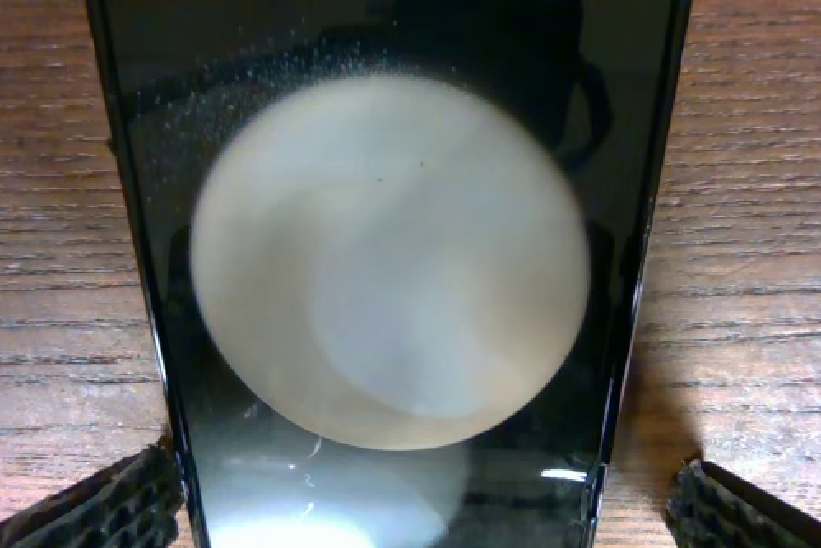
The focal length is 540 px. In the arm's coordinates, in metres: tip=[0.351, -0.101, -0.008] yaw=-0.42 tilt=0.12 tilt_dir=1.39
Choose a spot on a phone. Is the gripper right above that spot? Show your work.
Phone: pixel (463, 515)
Spot straight below the gripper: (431, 482)
Gap right in the picture ≈ 0.005 m
Gap up in the picture ≈ -0.007 m
Picture right, in the arm's axes = (cos(yaw), sin(yaw)) = (cos(-0.42), sin(-0.42)) = (0.913, -0.408)
Picture up, in the arm's axes = (-sin(yaw), cos(yaw)) = (0.408, 0.913)
Move = gap right × picture right + gap up × picture up = 0.005 × (0.913, -0.408) + (-0.007) × (0.408, 0.913) = (0.002, -0.008) m
Goal = tip + move = (0.351, -0.101) + (0.002, -0.008) = (0.353, -0.109) m
Length of the move = √(0.002² + (-0.008)²) = 0.008 m
Lined up (within 0.02 m)? 0.008 < 0.02, so yes
